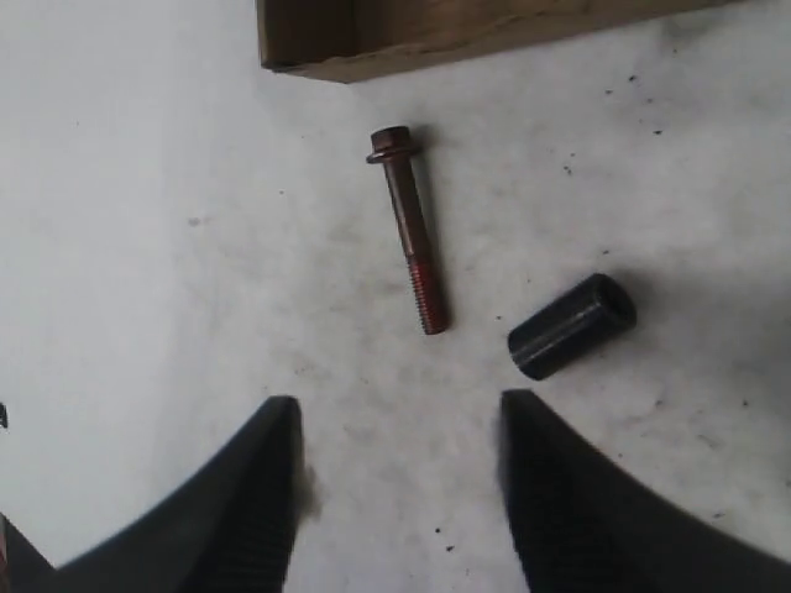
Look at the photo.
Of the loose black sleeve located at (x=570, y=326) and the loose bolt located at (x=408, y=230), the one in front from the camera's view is the loose black sleeve.
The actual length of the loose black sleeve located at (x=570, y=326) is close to 4 centimeters.
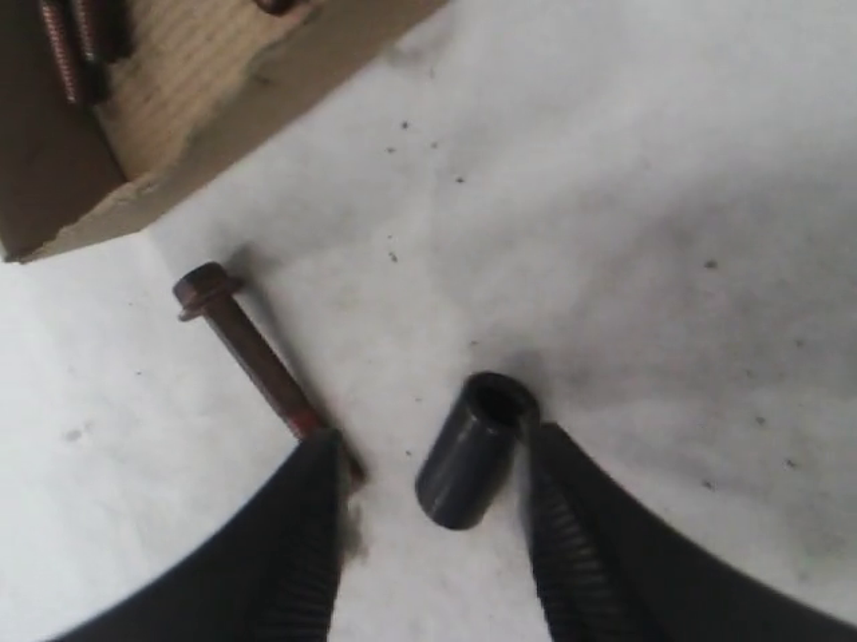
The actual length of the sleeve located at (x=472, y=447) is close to 4 centimeters.
